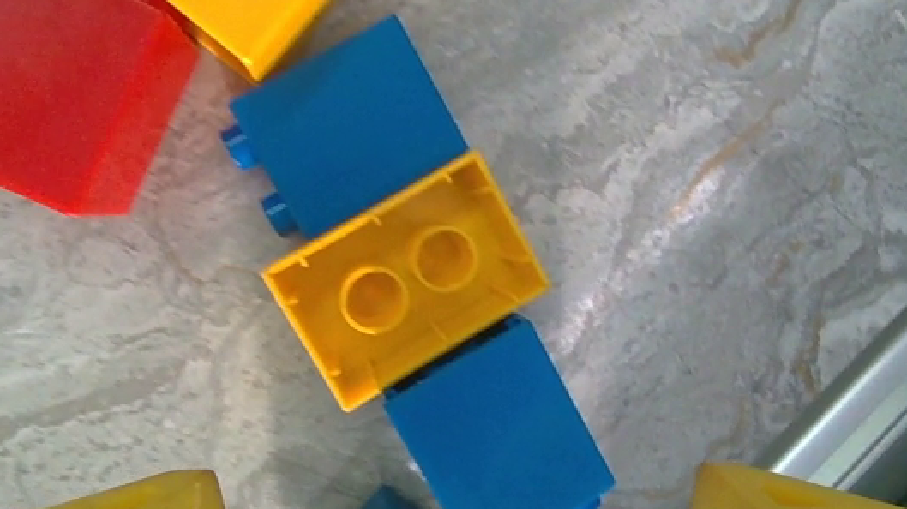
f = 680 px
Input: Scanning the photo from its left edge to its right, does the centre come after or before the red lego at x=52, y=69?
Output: After
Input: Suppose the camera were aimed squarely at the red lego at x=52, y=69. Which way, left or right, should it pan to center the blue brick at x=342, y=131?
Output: Right
